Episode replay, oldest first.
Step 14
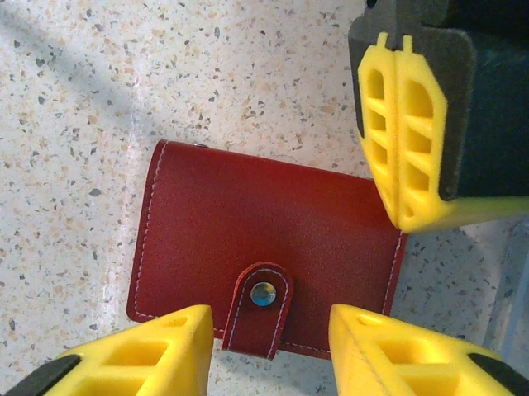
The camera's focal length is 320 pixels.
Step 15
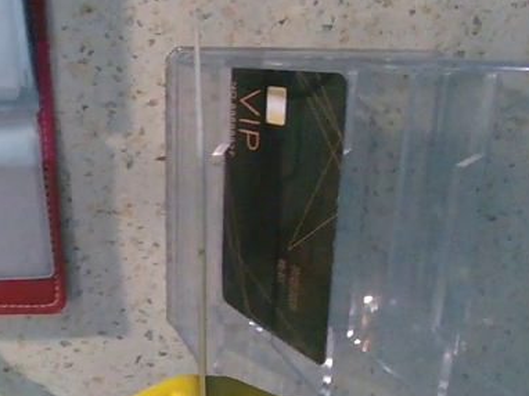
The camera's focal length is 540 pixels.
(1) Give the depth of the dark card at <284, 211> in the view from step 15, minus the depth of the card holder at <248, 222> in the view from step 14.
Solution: 0.038 meters
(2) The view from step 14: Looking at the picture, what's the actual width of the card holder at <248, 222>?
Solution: 0.102 meters
